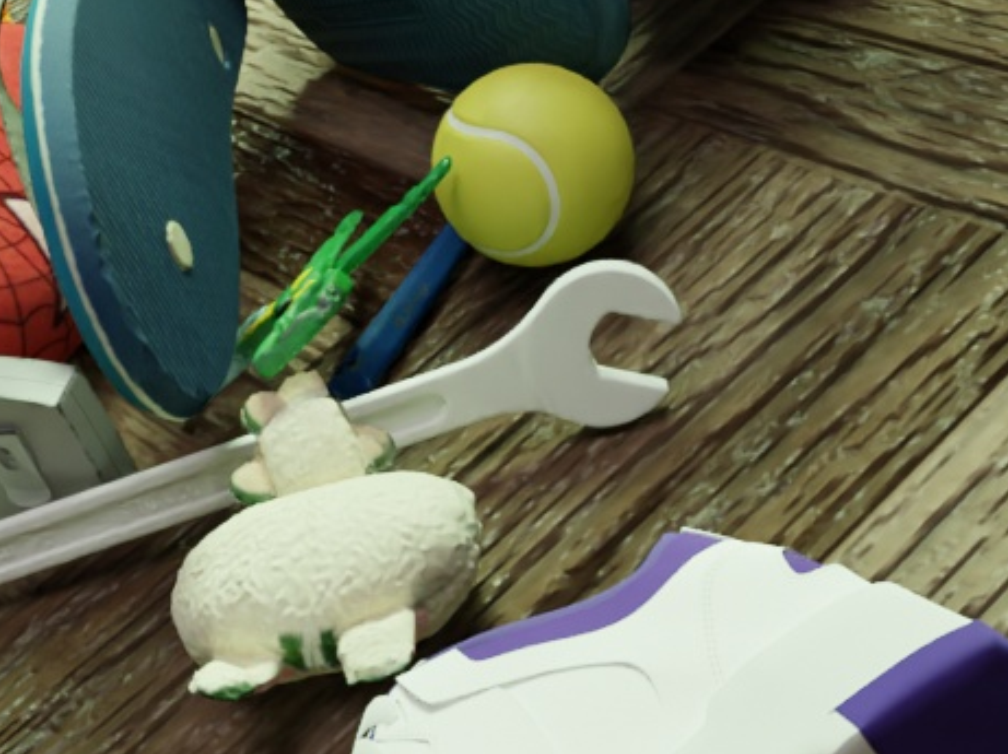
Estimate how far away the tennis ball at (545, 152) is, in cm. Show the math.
Endpoints: (532, 63), (532, 267)
Actual span ≈ 6.6 cm
Span in the image = 267 - 63 = 204 px
Focal length ≈ 2010 px
Distance = focal length × actual span / span in the image = 2010 × 6.6 / 204 = 65.0 cm
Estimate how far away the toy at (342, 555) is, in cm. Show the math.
Endpoints: (311, 373), (311, 676)
Actual span ≈ 8.2 cm
Span in the image = 676 - 373 = 303 px
Distance = focal length × actual span / span in the image = 2010 × 8.2 / 303 = 54.4 cm
